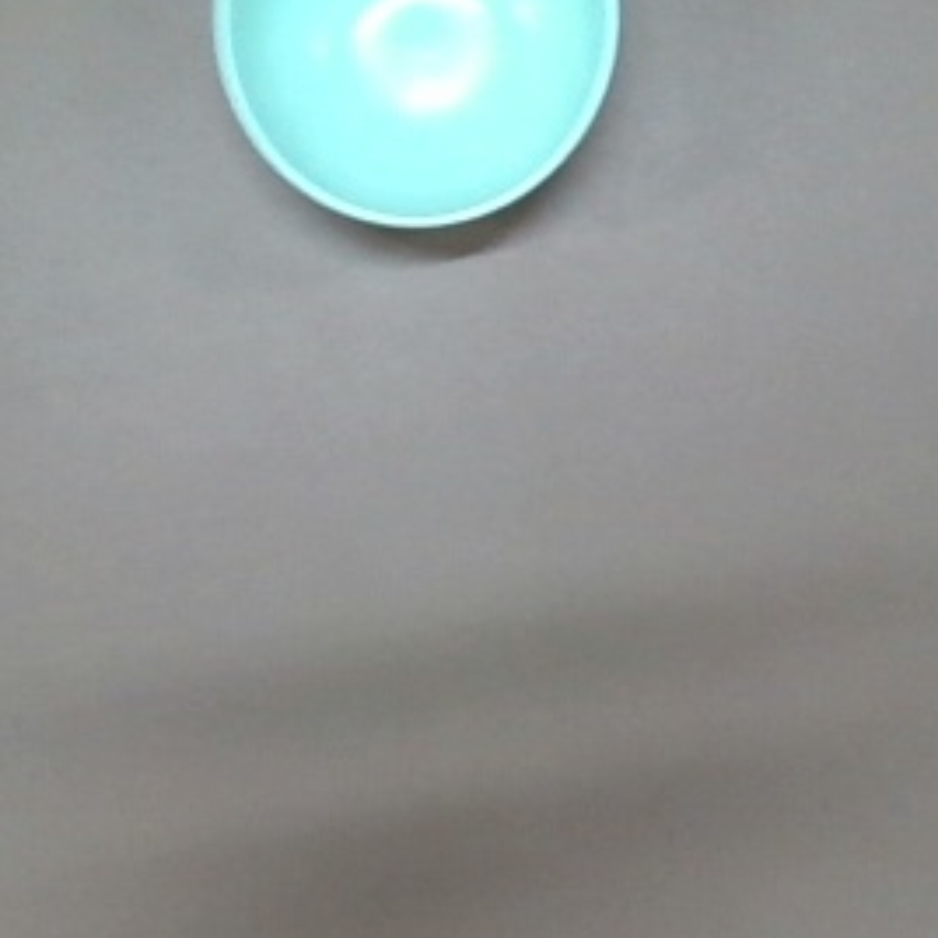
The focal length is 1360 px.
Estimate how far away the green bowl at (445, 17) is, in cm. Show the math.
Physical size ~ 13.8 cm
Opposite edges: (215, 17), (617, 17)
Size in pixels = 617 - 215 = 402 px
Depth = focal length * physical size / size in pixels = 1360 * 13.8 / 402 = 46.7 cm
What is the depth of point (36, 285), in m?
0.52
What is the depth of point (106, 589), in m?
0.54
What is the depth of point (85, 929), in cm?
56.7
